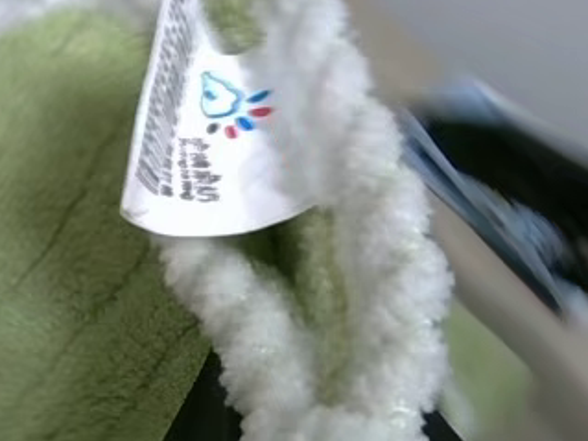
[request] Would the spot at 253,80 be more than 20 cm from the camera in this shot?
a. No b. Yes
[reply] a.
[request] How far from the spot at 299,220 is the spot at 253,80?
a. 2.4 cm b. 6.4 cm c. 3.9 cm
[reply] a.
[request] Looking at this photo, what's the depth of the spot at 277,104?
a. 9.4 cm b. 18.1 cm
[reply] a.
